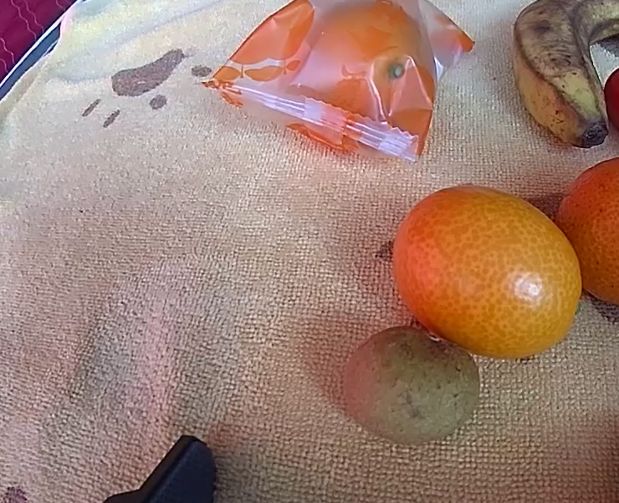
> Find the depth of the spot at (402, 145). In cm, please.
Roughly 14.6 cm
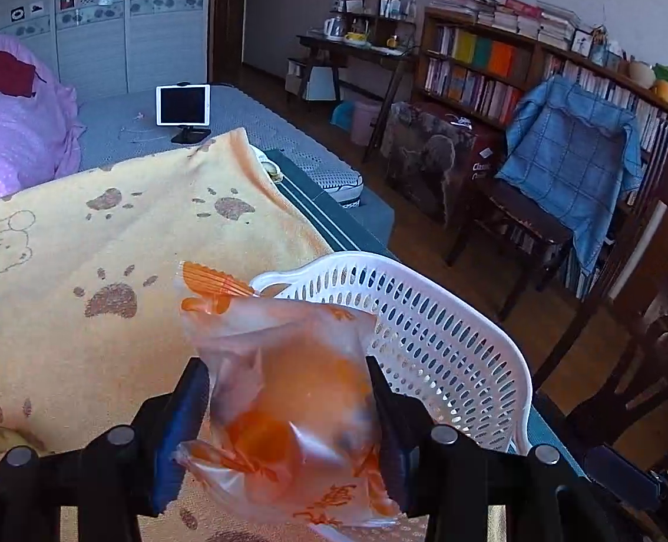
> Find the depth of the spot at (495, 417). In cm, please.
Roughly 19.9 cm
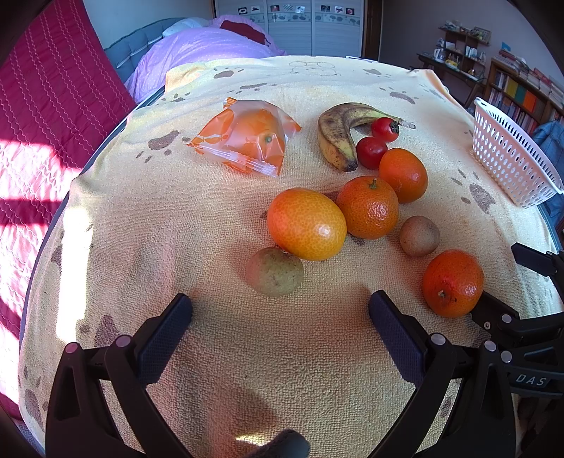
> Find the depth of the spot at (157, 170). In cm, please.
Roughly 18.4 cm
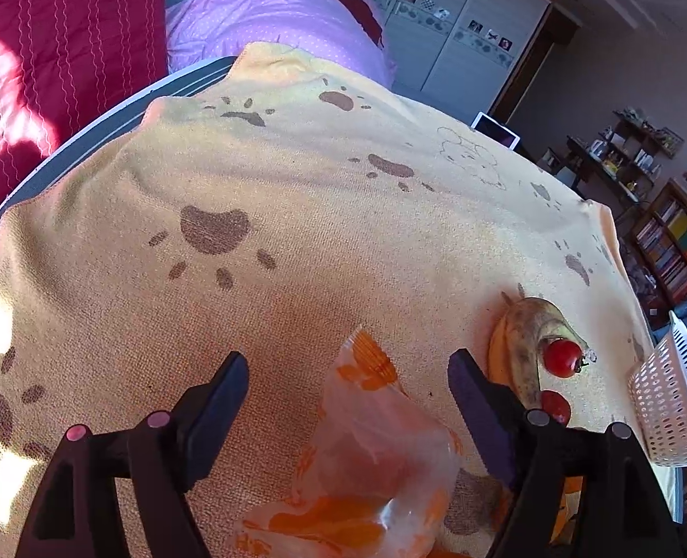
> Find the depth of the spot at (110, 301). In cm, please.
Roughly 12.1 cm
